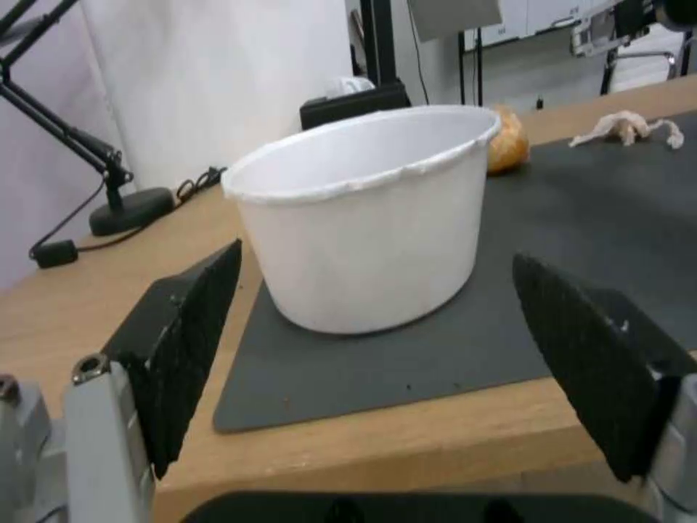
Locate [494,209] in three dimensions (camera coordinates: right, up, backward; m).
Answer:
(0.161, 0.043, -0.389)

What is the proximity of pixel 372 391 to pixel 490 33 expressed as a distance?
2.890 meters

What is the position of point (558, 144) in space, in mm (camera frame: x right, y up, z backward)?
(317, 132, -529)

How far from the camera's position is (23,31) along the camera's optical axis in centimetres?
56.3

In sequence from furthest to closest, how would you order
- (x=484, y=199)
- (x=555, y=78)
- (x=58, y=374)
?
(x=555, y=78), (x=484, y=199), (x=58, y=374)

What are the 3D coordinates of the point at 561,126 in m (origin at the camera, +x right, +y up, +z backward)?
(0.374, 0.178, -0.616)

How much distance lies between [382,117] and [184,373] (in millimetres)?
343

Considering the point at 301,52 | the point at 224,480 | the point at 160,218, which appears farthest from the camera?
the point at 301,52

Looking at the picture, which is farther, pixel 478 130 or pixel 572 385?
pixel 478 130

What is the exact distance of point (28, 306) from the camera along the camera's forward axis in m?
0.427

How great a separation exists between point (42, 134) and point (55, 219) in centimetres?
14.4

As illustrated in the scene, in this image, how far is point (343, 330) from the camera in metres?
0.255

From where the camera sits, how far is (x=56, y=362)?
0.315 meters

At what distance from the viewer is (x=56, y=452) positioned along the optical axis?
0.069m

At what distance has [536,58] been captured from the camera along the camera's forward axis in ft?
9.222

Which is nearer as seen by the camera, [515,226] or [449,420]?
[449,420]

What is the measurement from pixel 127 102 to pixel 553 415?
2.921 ft

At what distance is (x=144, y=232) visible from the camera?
0.582 meters

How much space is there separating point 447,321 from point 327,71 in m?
0.609

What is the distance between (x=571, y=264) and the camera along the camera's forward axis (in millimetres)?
280

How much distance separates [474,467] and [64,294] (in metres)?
0.490

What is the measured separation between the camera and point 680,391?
68 mm

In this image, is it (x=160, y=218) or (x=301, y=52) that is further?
(x=301, y=52)
